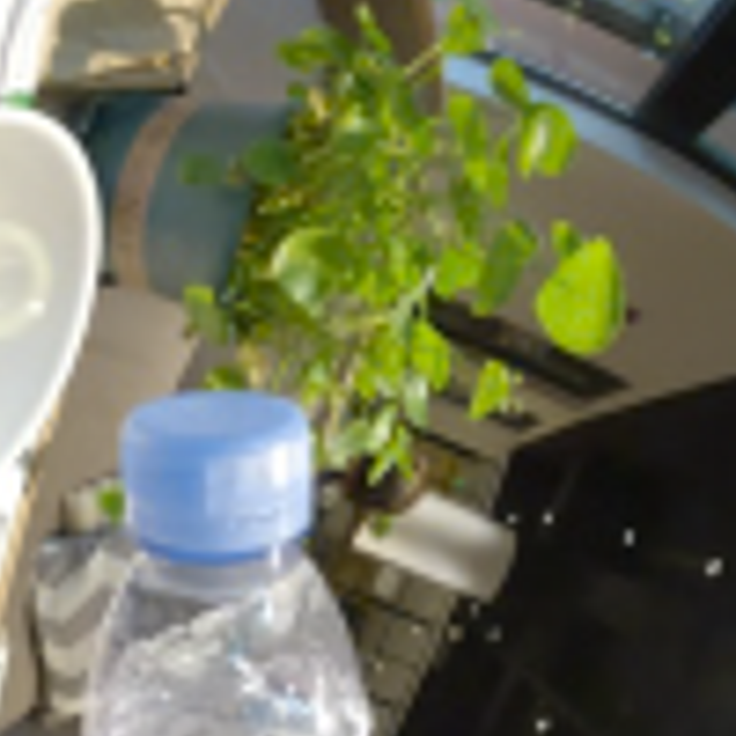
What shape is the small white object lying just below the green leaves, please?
Roughly cylindrical
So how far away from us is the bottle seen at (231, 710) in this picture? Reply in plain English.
8 centimeters or so.
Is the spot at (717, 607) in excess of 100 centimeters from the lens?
yes
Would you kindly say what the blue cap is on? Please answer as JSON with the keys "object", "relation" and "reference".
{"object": "blue cap", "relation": "on", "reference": "clear bottle"}
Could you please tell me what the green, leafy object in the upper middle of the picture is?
A leafy potted plant
